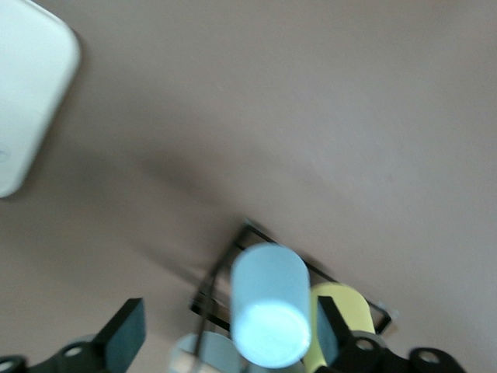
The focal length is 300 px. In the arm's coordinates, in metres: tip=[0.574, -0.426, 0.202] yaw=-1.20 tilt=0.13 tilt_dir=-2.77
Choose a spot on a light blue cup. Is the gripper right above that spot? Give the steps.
Light blue cup: pixel (269, 276)
Spot straight below the gripper: (242, 204)
Gap right in the picture ≈ 0.025 m
Gap up in the picture ≈ -0.021 m
Picture right, in the arm's axes = (cos(yaw), sin(yaw)) = (cos(-1.20), sin(-1.20)) = (0.362, -0.932)
Picture up, in the arm's axes = (-sin(yaw), cos(yaw)) = (0.932, 0.362)
Move = gap right · picture right + gap up · picture up = 0.025 · (0.362, -0.932) + (-0.021) · (0.932, 0.362) = (-0.011, -0.031) m
New position = tip + move = (0.574, -0.426) + (-0.011, -0.031) = (0.563, -0.457) m
Distance to move = √((-0.011)² + (-0.031)²) = 0.033 m
Lined up (within 0.02 m)? 0.033 ≥ 0.02, so no
